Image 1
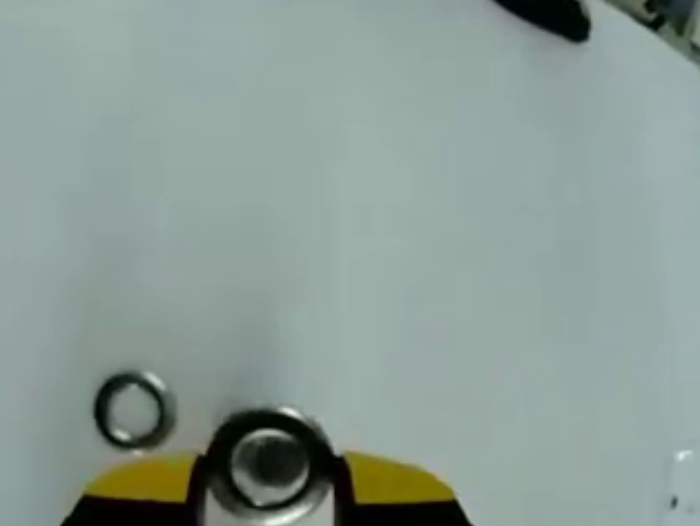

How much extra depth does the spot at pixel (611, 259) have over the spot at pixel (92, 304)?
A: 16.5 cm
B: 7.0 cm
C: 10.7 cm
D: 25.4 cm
C: 10.7 cm
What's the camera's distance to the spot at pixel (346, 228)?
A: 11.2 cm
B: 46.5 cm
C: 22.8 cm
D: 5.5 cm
C: 22.8 cm
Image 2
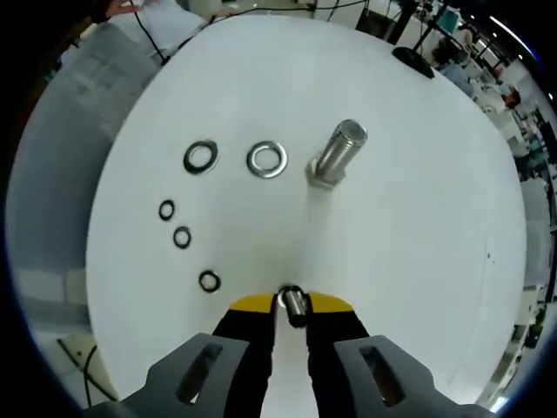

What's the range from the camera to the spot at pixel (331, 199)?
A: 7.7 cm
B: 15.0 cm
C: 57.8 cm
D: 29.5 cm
B: 15.0 cm
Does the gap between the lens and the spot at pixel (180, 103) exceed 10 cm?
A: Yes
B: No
A: Yes
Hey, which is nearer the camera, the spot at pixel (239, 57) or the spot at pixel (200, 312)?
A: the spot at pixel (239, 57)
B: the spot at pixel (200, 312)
B: the spot at pixel (200, 312)
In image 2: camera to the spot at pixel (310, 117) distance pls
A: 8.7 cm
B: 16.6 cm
B: 16.6 cm
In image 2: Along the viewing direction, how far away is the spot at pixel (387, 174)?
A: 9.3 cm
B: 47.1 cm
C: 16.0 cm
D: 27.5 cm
C: 16.0 cm
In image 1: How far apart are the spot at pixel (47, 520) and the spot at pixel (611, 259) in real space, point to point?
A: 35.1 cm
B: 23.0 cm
A: 35.1 cm
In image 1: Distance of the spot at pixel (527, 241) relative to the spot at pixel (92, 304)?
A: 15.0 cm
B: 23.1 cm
B: 23.1 cm
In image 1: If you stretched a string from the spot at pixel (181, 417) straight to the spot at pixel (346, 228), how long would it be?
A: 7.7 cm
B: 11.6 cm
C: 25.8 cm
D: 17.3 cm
B: 11.6 cm
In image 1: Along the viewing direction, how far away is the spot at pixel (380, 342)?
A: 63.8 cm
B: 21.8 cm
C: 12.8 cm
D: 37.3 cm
B: 21.8 cm
